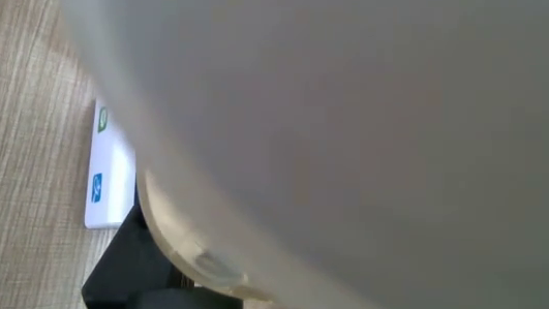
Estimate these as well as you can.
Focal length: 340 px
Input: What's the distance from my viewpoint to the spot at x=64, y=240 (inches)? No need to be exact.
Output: about 8in
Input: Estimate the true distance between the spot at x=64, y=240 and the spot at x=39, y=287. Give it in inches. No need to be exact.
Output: about 1in
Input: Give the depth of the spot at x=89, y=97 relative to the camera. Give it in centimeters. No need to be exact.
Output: about 24cm
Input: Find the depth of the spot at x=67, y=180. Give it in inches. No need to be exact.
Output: about 9in
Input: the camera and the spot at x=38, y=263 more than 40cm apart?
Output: no
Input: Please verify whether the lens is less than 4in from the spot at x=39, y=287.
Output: no
